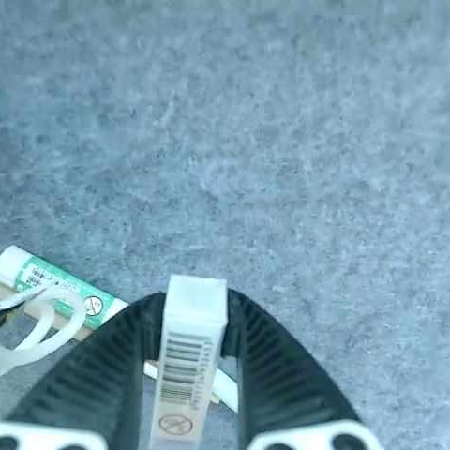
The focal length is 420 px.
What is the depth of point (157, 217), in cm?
21.4
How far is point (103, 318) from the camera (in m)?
0.22
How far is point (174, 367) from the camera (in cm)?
12.0
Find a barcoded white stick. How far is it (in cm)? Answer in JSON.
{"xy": [186, 365], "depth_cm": 12.0}
